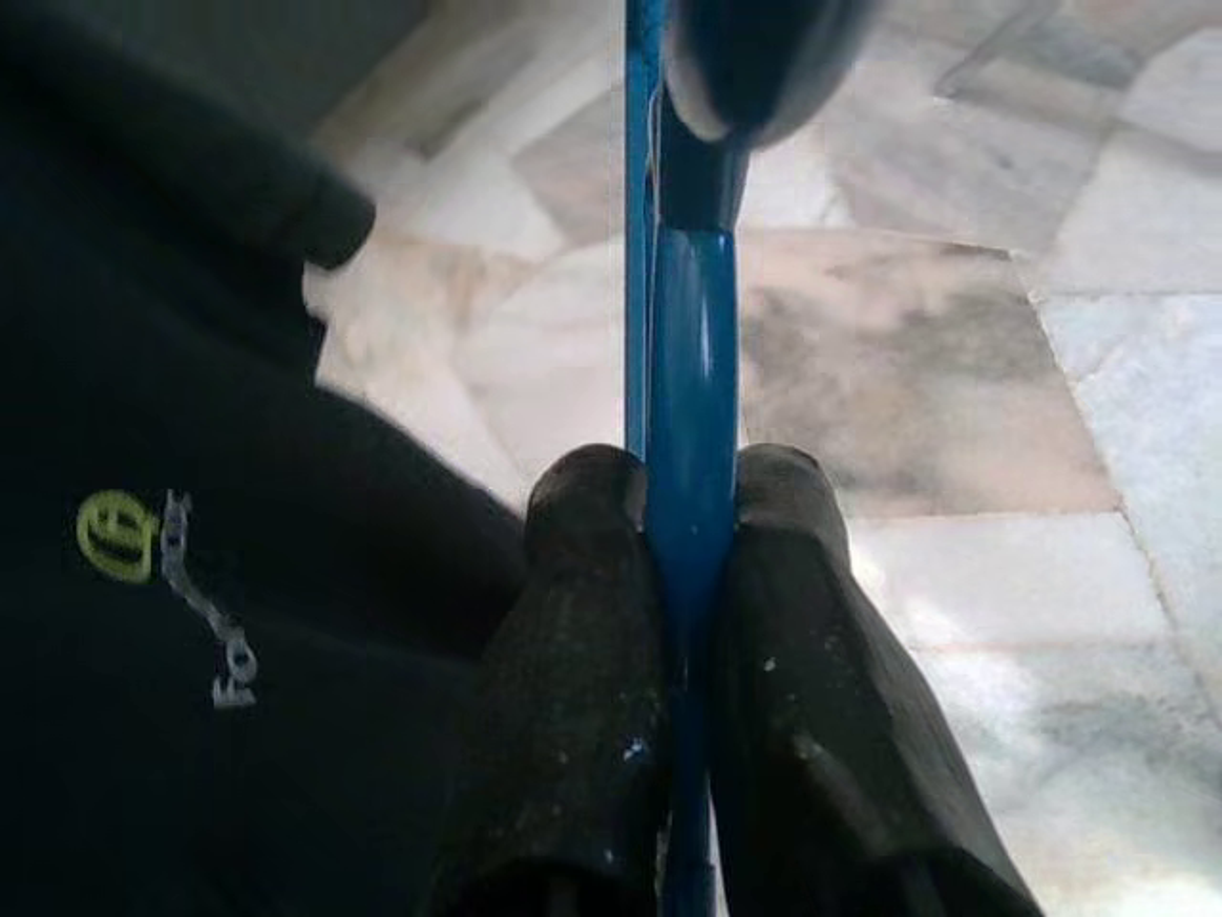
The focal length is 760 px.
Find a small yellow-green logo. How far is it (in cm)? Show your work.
Position in the image: (117, 533)
Edges: (109, 576), (122, 491)
Span in the image = sqrt((122 - 109)**2 + (576 - 491)**2) = 86 px
True span ~ 2.4 cm
Depth = focal length * true span / span in the image = 760 * 2.4 / 86 = 21.2 cm
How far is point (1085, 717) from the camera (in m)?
0.610
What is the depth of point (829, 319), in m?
0.804
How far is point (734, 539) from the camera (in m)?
0.079
